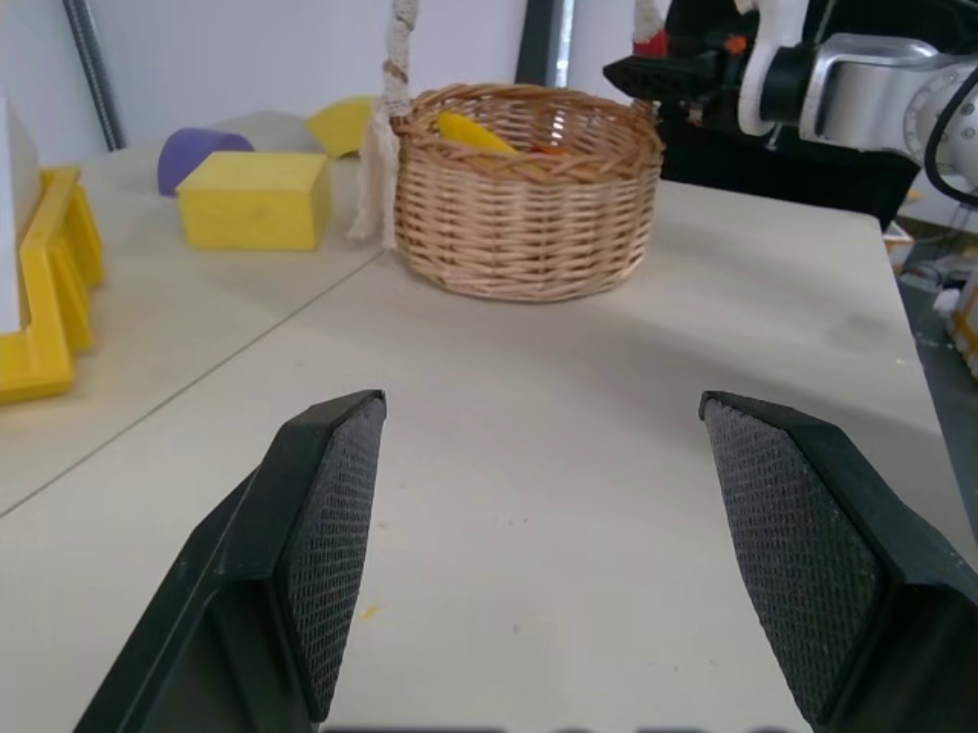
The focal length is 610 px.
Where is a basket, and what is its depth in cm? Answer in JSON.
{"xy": [526, 213], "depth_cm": 39.0}
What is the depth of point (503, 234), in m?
0.40
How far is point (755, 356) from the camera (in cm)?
39.2
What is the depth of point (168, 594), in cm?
6.0
